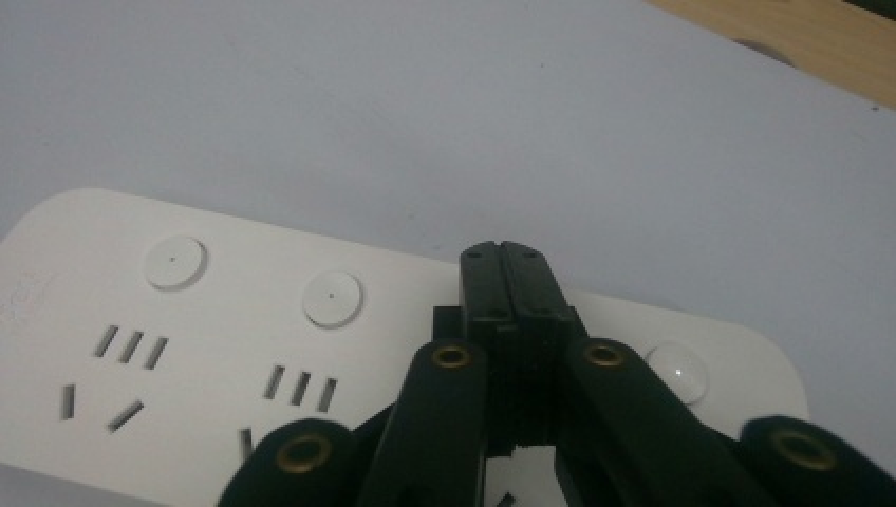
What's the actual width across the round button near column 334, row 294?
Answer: about 1.4 cm
